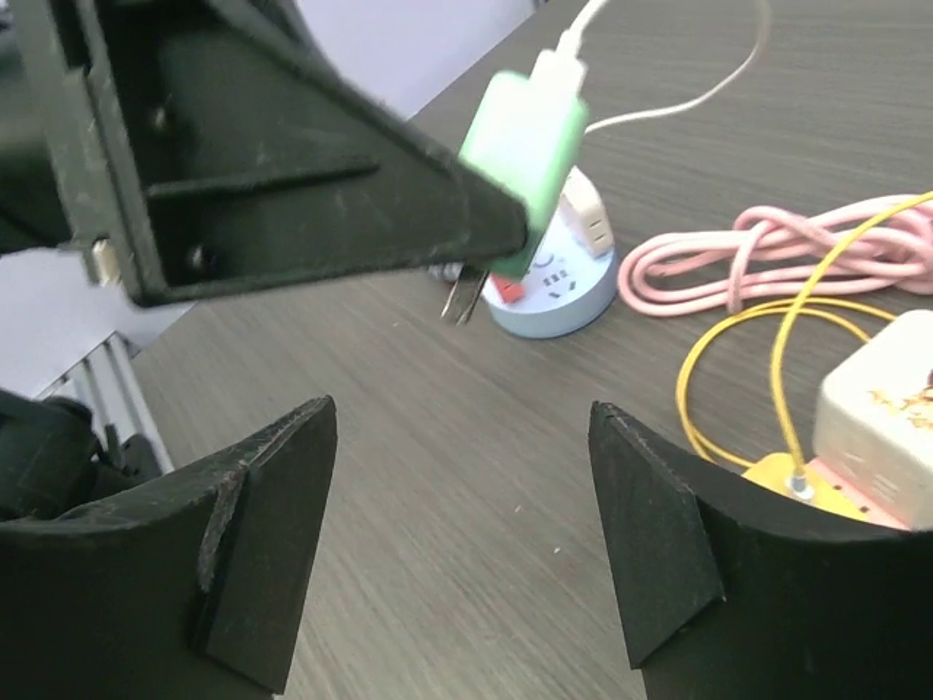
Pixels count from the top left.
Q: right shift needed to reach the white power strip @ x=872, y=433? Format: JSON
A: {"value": true}
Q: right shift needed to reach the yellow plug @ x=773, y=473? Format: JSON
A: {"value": true}
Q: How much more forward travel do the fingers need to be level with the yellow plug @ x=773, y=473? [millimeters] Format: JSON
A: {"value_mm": 24}
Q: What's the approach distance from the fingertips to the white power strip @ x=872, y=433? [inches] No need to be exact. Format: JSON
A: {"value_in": 1}
